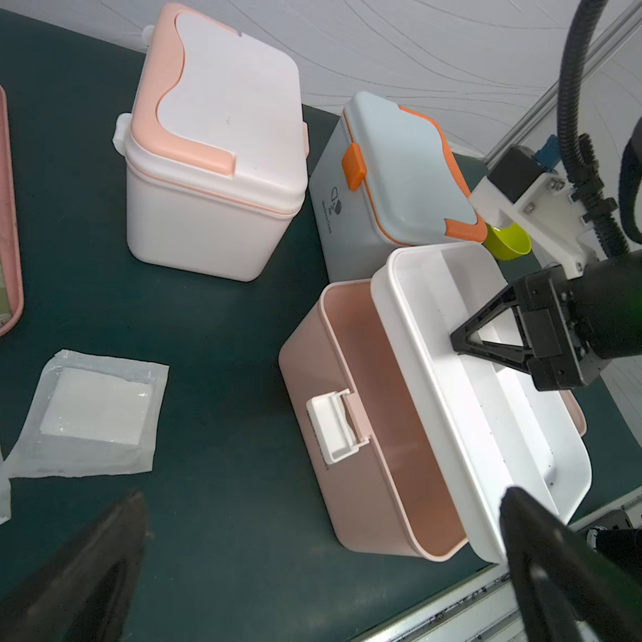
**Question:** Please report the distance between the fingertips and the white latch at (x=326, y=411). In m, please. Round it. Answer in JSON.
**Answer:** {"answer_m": 0.18}

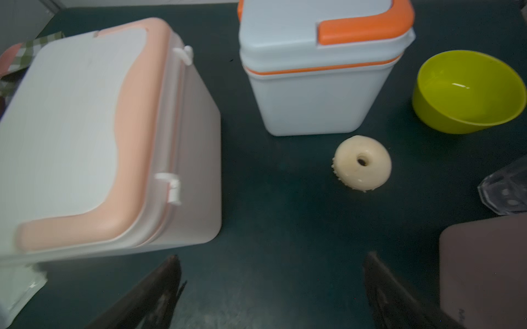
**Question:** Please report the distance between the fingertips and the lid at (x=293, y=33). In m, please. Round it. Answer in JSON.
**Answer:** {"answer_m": 0.17}

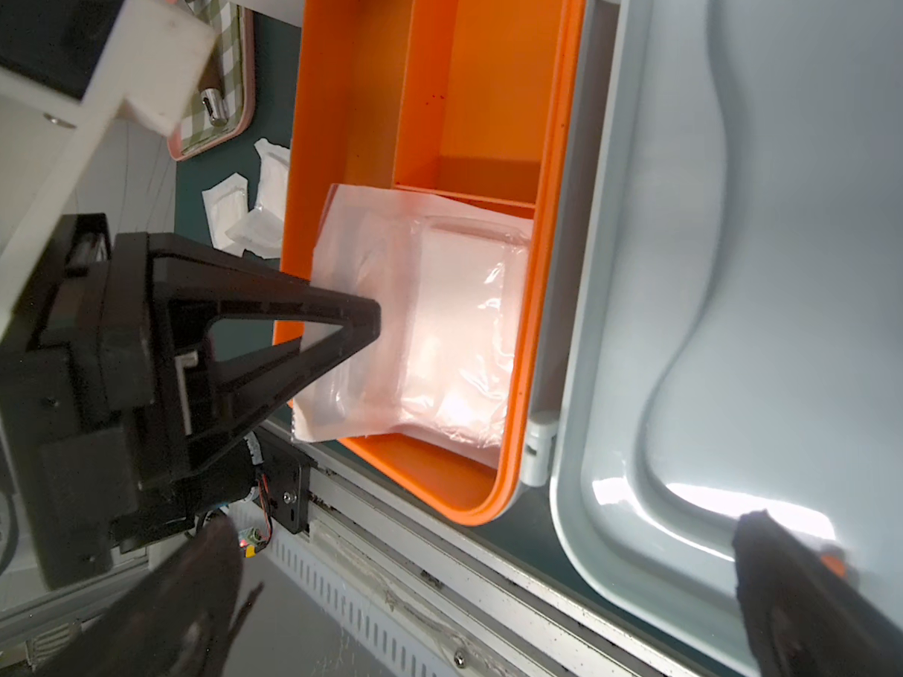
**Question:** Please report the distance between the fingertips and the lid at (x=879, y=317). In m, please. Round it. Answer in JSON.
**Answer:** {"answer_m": 0.13}

